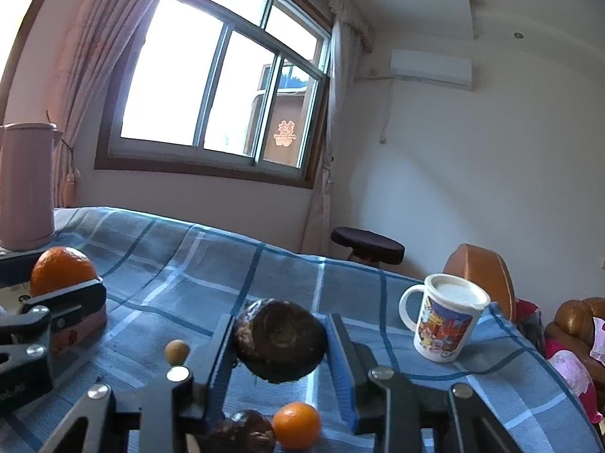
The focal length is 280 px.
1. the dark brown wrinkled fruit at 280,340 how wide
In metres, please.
Something like 0.037 m.
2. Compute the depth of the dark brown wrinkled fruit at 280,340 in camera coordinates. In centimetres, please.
10.3 cm, roughly.
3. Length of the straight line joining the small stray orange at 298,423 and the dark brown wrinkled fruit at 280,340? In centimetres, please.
approx 10.3 cm
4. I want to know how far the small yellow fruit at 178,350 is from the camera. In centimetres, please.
22.2 cm or so.
